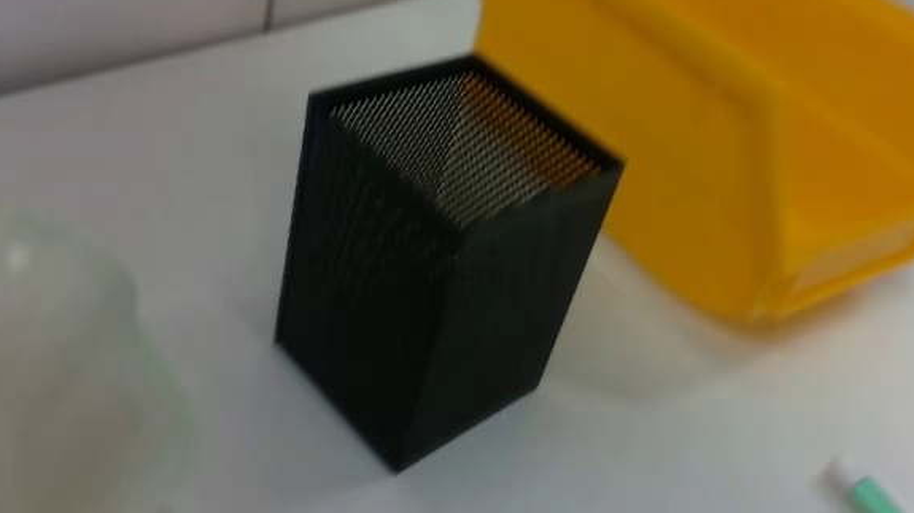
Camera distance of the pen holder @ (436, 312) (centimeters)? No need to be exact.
27 centimeters
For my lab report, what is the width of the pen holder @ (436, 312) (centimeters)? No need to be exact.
10 centimeters
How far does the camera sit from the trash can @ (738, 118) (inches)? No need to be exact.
14 inches
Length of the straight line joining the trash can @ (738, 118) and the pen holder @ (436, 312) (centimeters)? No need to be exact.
15 centimeters
